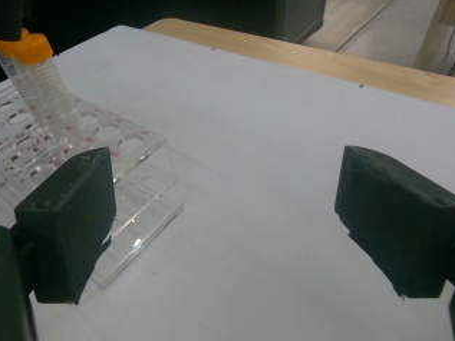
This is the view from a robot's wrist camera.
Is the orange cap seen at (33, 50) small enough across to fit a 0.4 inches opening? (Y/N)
N

